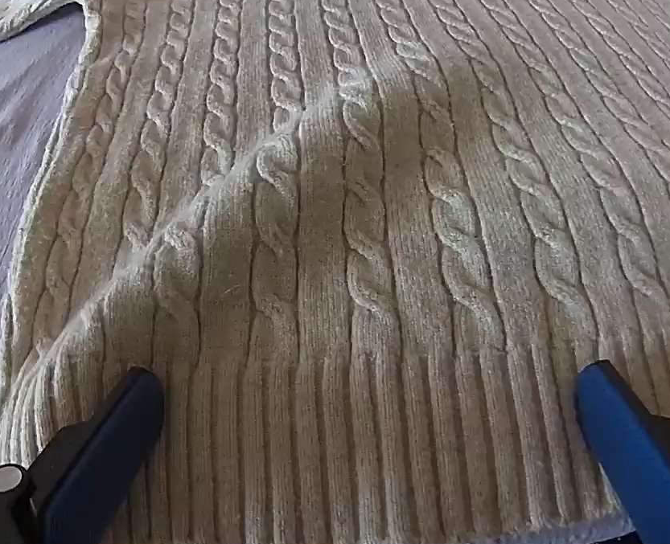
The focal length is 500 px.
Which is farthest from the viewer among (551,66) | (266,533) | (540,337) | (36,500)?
(551,66)

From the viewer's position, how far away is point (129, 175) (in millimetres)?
164

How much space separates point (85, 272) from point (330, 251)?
78 mm

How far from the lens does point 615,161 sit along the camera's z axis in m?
0.151

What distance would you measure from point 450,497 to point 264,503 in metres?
0.042

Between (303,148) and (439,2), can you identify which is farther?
(439,2)

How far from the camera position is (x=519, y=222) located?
13.9 centimetres

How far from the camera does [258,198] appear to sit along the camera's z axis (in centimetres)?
14.1

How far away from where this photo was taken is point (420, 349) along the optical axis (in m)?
0.123

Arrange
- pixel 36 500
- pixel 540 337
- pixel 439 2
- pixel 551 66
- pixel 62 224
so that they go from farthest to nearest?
pixel 439 2, pixel 551 66, pixel 62 224, pixel 540 337, pixel 36 500

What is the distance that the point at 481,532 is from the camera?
0.097 metres

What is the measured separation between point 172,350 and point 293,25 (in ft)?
0.556

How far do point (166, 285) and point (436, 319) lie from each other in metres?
0.071

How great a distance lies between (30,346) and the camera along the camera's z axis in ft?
0.414

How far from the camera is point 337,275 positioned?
0.445ft

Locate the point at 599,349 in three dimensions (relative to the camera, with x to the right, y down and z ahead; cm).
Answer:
(7.0, 2.2, 11.7)

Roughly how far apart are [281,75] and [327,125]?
5.1cm

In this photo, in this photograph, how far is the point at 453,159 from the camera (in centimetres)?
15.8

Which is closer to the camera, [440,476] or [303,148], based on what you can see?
[440,476]

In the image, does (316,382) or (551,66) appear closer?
(316,382)

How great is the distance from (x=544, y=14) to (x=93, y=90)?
22.7cm

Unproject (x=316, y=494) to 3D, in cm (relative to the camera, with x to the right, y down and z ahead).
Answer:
(-0.5, 5.1, 10.5)

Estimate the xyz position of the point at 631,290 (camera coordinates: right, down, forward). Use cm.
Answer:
(8.5, 0.7, 12.5)
